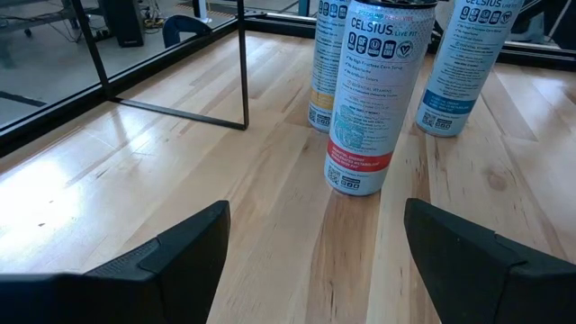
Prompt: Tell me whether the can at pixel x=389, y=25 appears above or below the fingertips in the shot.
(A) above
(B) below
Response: (A) above

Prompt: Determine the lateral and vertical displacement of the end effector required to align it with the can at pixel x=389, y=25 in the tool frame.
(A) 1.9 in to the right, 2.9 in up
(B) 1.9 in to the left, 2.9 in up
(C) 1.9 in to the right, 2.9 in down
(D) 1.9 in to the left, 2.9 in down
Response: (A) 1.9 in to the right, 2.9 in up

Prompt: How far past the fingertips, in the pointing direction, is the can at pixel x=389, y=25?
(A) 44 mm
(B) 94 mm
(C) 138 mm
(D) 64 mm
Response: (B) 94 mm

